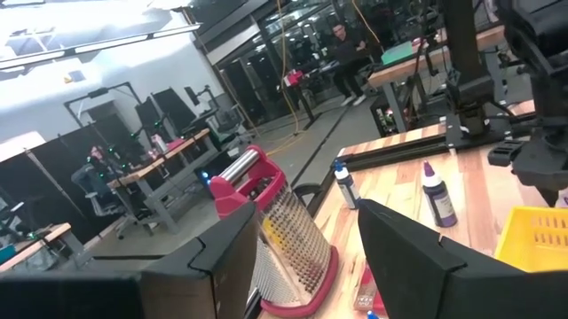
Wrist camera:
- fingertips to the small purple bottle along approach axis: 31.9 centimetres
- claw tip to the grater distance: 33.0 centimetres
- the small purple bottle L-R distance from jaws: Right: 23.5 centimetres
